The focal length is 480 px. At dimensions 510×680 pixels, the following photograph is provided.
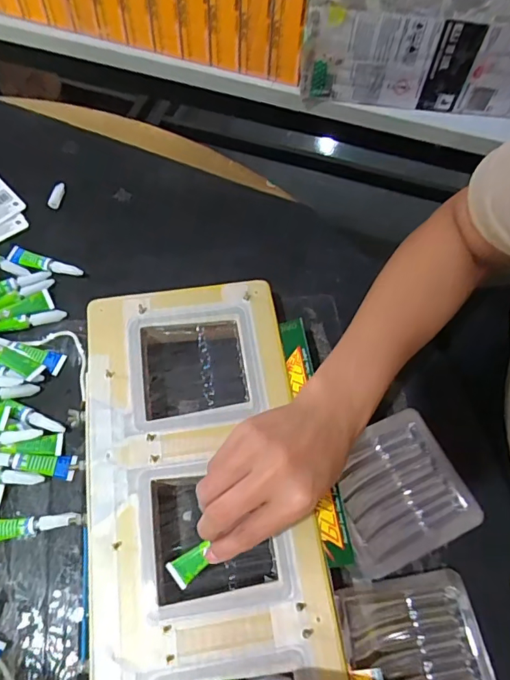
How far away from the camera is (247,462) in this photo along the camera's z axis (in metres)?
0.296

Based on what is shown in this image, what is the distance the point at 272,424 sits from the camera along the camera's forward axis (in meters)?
0.319

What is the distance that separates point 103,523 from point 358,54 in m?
0.536

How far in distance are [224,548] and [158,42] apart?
2.000 ft

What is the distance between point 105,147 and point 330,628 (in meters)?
0.550

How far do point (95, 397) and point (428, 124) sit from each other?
50.5cm

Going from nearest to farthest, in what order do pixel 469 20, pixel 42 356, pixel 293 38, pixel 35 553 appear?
1. pixel 35 553
2. pixel 42 356
3. pixel 469 20
4. pixel 293 38

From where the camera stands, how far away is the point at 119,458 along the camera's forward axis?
1.227ft

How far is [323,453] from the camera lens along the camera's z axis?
308mm

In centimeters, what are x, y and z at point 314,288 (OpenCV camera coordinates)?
(6.1, -5.3, 49.3)

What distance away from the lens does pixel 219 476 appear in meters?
0.299

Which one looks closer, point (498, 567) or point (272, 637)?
point (272, 637)

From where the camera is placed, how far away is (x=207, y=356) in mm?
424

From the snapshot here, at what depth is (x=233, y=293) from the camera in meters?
0.442

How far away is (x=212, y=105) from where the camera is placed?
2.221 ft

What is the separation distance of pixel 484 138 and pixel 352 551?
0.508 m

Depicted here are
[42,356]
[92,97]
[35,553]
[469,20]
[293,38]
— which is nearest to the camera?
[35,553]

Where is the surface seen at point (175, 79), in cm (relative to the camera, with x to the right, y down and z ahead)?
(-10.5, -34.5, 64.6)

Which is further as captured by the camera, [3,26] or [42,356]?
[3,26]

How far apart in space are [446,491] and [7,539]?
352 mm

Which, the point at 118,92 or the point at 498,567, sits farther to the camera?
the point at 118,92

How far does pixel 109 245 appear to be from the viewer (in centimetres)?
51.0

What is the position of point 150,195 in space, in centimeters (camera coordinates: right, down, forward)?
(-11.8, -16.2, 54.3)
